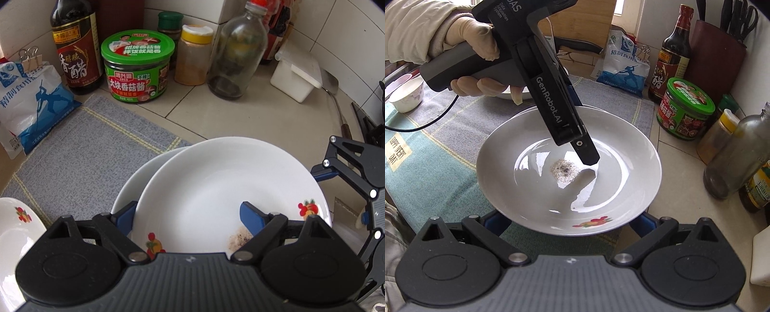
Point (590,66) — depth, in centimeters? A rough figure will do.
47 cm
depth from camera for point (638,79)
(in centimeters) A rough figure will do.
34 cm
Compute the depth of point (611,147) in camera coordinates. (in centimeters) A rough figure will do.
19 cm
